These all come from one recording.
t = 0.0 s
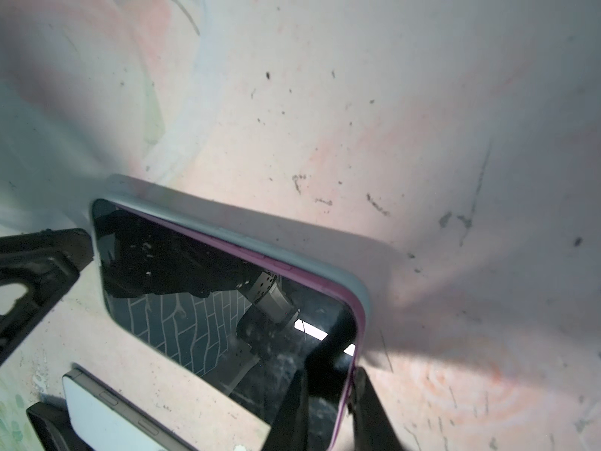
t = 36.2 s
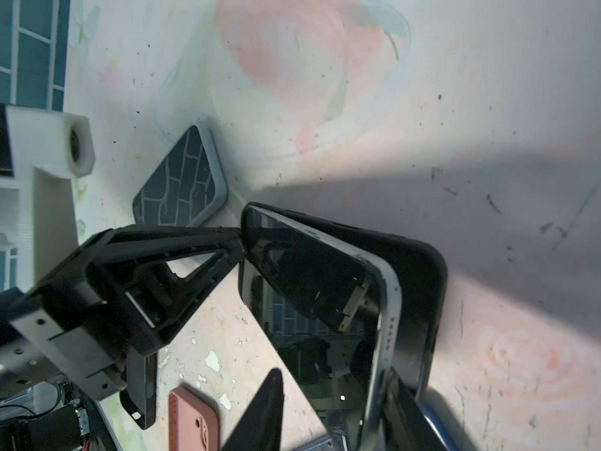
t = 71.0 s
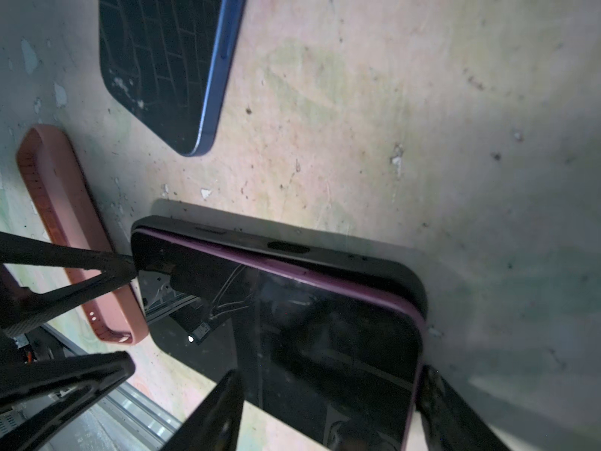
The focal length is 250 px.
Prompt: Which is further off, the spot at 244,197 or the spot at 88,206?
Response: the spot at 88,206

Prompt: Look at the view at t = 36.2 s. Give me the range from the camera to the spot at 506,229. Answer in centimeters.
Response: 11.0 centimeters

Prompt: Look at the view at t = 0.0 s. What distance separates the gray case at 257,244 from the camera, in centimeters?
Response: 11.4 centimeters

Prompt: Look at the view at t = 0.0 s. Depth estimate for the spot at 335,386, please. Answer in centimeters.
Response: 10.1 centimeters

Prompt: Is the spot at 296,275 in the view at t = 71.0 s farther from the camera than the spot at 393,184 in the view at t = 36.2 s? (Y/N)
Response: N

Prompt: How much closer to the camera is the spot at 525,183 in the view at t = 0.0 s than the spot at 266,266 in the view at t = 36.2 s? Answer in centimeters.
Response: 9.3 centimeters

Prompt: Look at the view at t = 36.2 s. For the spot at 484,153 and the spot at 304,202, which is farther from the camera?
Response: the spot at 304,202

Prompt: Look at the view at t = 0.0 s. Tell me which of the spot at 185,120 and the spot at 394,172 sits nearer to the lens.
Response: the spot at 394,172

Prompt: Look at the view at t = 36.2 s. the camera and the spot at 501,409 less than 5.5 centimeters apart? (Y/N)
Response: N

